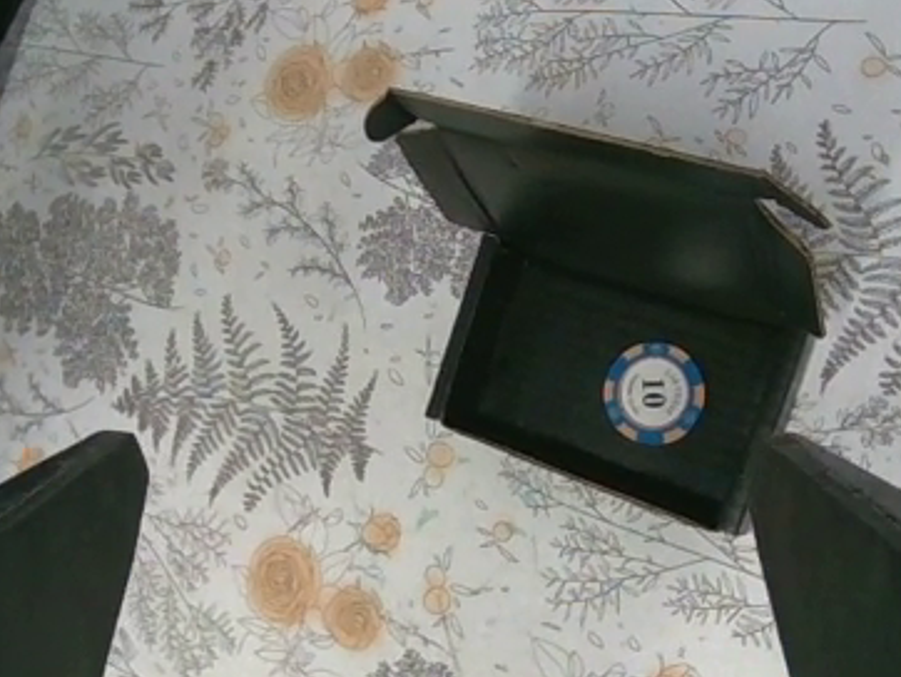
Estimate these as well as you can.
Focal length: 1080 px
1. Before grasping, the arm should get the box at <640, 309> into the image centre. Should the camera yaw right or left?
right
2. Where would you grab the blue poker chip at <655, 382>, its right or left side, to pull it in toward the middle of the image?
left
